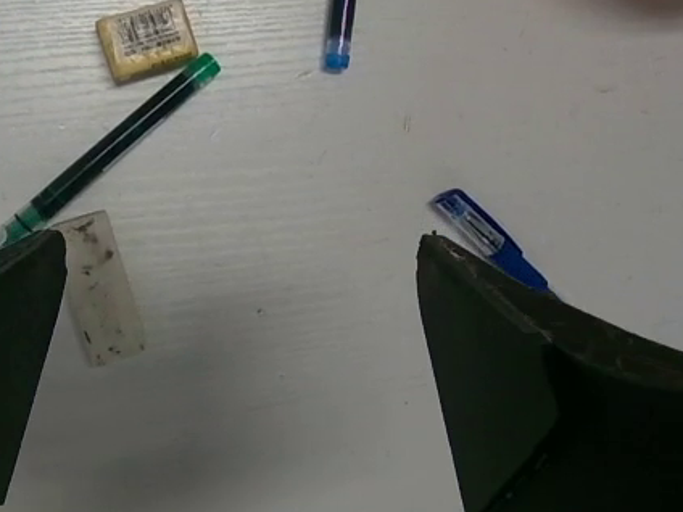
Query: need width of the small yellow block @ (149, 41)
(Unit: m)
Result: The small yellow block @ (149, 41): about 0.032 m.
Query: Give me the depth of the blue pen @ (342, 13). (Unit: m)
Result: It's about 0.254 m away.
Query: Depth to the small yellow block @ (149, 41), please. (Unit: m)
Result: 0.229 m or so.
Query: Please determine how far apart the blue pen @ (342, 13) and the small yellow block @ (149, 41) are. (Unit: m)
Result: Estimated: 0.079 m.
